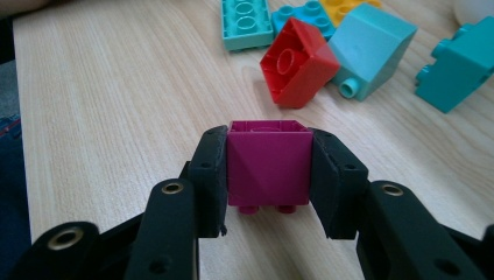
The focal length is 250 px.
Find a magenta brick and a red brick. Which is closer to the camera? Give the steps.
Magenta brick: pixel (268, 163), depth: about 9.0 cm
Red brick: pixel (300, 61), depth: about 12.3 cm
Depths: 9.0 < 12.3
Answer: magenta brick
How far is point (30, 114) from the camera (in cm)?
16.1
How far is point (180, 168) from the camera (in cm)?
12.9
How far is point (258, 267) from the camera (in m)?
0.102
